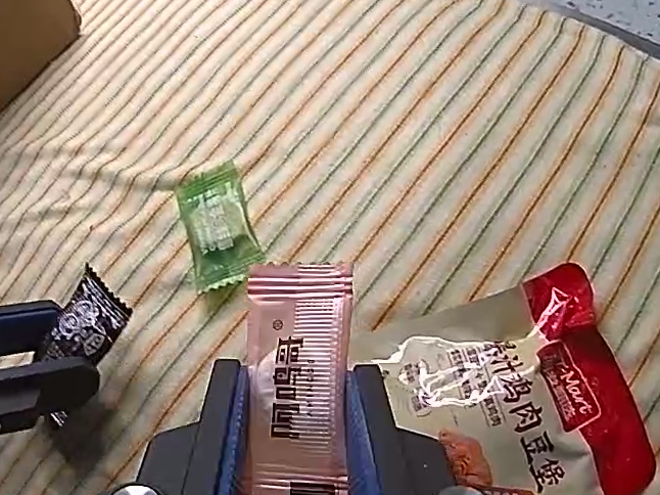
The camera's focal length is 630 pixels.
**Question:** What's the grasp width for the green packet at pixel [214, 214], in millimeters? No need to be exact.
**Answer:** 23

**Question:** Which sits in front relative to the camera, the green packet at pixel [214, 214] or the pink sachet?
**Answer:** pink sachet

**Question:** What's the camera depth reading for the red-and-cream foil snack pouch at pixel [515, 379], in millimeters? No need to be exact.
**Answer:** 156

